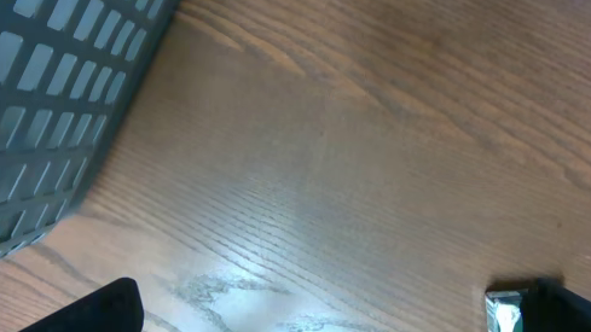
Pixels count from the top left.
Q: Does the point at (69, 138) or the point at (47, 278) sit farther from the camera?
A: The point at (47, 278)
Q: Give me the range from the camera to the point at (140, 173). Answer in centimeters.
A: About 36.6 centimeters
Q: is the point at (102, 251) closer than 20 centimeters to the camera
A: No
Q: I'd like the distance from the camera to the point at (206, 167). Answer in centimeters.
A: About 36.0 centimeters
